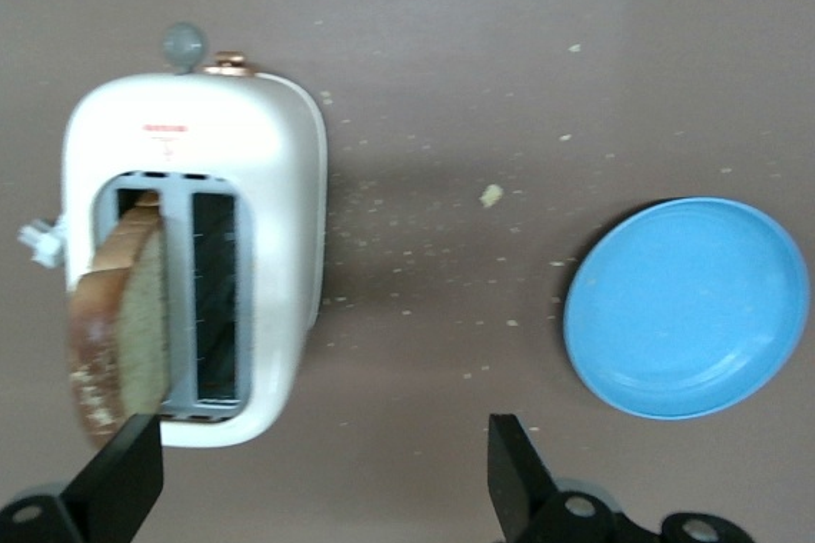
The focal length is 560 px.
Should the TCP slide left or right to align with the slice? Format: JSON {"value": "left"}
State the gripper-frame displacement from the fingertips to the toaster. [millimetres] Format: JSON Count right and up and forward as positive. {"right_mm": -61, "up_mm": 92, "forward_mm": 133}
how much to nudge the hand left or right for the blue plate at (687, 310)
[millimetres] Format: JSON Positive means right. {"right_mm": 290}
